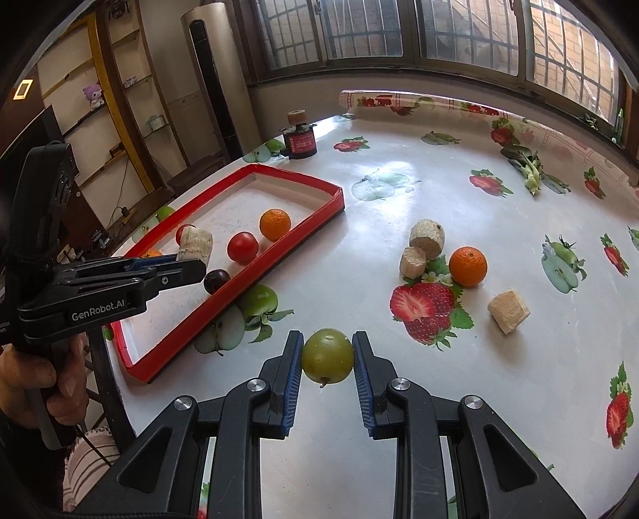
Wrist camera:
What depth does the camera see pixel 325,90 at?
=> About 1.318 metres
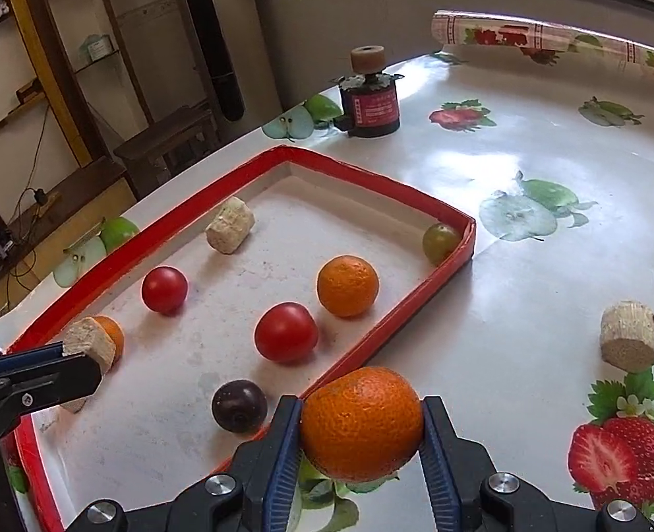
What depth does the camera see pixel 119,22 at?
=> About 1.585 metres
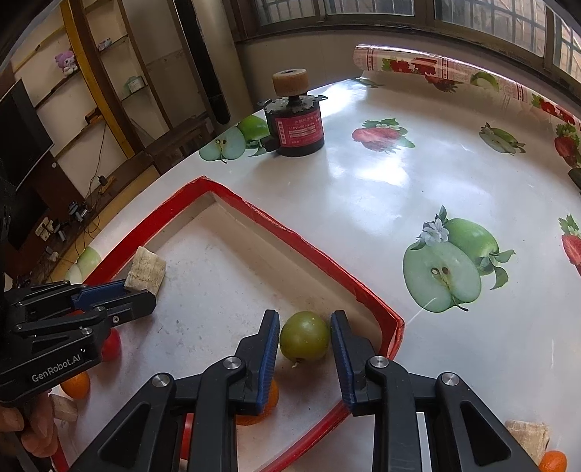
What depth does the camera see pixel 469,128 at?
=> About 0.245 metres
